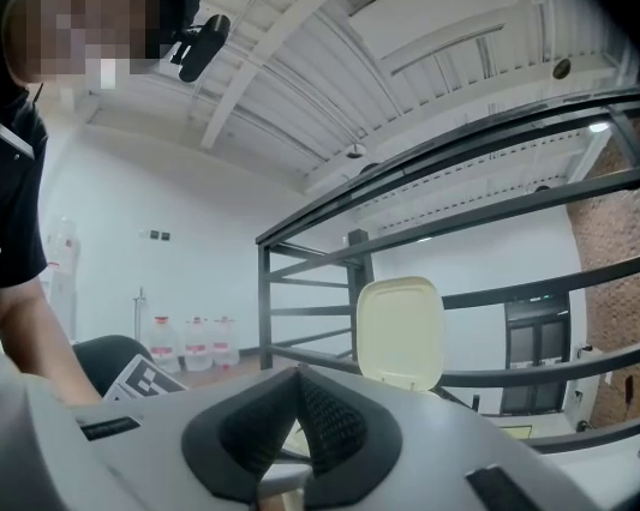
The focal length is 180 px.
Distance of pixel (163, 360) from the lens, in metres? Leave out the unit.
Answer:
1.294
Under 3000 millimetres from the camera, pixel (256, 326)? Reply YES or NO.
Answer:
YES.
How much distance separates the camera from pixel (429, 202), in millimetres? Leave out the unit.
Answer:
4666
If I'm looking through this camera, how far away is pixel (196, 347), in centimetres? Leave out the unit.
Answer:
161.5
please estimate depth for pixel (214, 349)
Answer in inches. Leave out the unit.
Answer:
70.3
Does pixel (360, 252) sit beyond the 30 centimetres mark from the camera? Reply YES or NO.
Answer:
YES.
